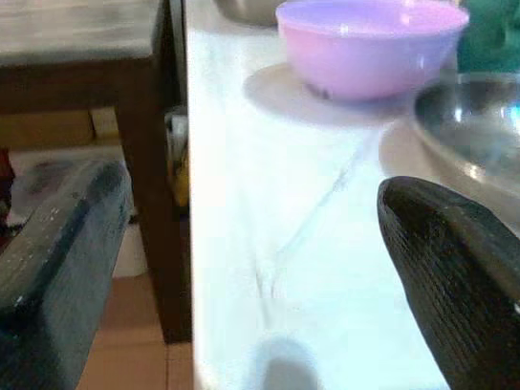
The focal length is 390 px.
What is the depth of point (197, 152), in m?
0.259
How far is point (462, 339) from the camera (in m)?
0.068
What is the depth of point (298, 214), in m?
0.203
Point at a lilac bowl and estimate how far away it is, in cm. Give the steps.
Position in the image: (357, 46)
Edges: (287, 49), (456, 42)
Apparent size = sqrt((456 - 287)^2 + (49 - 42)^2) = 169 px
Real size ≈ 11.6 cm
Depth = focal length * real size / apparent size = 390 * 11.6 / 169 = 26.8 cm
